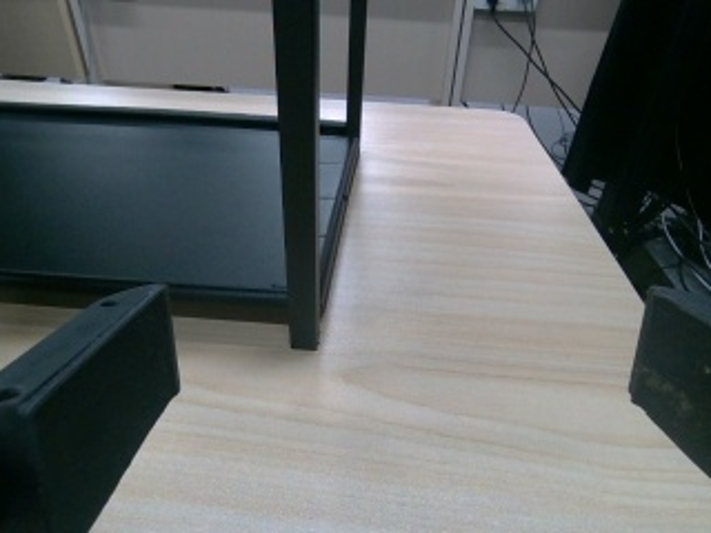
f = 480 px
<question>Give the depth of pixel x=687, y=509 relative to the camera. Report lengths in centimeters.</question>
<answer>Roughly 10.6 centimeters.</answer>
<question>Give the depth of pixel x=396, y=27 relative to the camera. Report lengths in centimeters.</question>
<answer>Roughly 127.8 centimeters.</answer>
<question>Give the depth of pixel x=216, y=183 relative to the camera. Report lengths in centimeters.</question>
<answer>Roughly 21.4 centimeters.</answer>
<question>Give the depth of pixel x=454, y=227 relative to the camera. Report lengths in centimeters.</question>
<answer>Roughly 20.7 centimeters.</answer>
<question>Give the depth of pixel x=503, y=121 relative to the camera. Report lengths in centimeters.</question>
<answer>Roughly 33.2 centimeters.</answer>
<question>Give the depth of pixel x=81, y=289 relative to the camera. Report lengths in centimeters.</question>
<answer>Roughly 15.0 centimeters.</answer>
